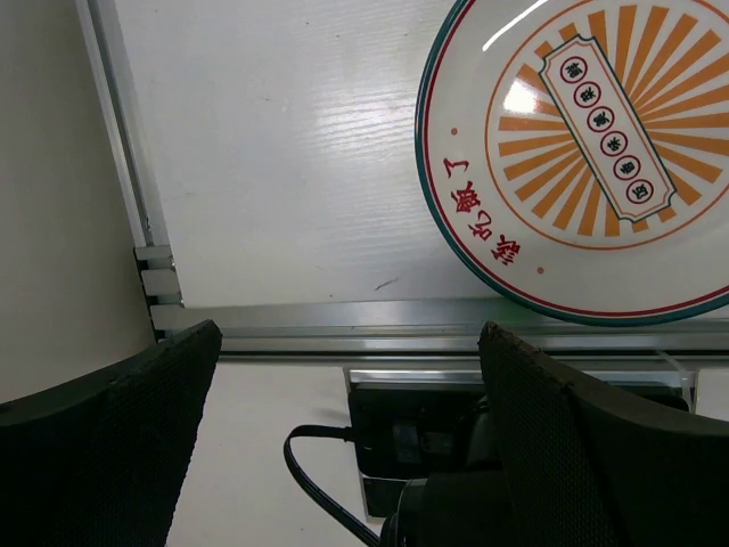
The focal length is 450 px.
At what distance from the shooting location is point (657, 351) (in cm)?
25.2

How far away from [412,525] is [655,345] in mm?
177

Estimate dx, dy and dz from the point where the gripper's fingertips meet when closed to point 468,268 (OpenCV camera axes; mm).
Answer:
(63, -22, 97)

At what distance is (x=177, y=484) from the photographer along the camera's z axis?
119 millimetres

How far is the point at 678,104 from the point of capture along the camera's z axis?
0.213 metres

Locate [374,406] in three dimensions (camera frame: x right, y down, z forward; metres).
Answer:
(0.006, 0.087, 0.303)

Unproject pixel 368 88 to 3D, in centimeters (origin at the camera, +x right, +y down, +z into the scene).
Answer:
(0.2, -10.8, 25.4)

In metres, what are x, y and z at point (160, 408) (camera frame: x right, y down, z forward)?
(-0.050, 0.032, 0.109)

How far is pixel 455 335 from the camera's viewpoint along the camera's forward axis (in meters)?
0.285

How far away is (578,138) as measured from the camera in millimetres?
230

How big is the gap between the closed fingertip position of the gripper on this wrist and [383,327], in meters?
0.148

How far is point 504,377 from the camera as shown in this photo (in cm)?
12.4

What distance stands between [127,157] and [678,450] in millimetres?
359

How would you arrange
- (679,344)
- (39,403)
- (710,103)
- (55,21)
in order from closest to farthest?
(39,403), (710,103), (679,344), (55,21)

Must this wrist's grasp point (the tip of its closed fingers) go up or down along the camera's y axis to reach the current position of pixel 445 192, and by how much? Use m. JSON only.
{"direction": "up", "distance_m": 0.063}

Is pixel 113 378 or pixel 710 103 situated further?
pixel 710 103

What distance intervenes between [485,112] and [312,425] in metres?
0.228

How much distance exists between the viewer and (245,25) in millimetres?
263

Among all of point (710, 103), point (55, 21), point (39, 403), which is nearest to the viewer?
point (39, 403)

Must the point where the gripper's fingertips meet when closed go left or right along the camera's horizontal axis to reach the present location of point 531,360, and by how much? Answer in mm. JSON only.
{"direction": "right", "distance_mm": 46}

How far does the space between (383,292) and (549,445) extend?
0.645ft

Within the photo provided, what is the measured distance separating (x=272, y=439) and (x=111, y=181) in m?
0.231

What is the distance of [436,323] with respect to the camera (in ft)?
0.935

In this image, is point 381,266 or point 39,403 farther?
point 381,266

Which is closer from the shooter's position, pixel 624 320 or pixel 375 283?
pixel 624 320

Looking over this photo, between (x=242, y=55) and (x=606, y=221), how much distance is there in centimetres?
23.0

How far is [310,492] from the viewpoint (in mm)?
244
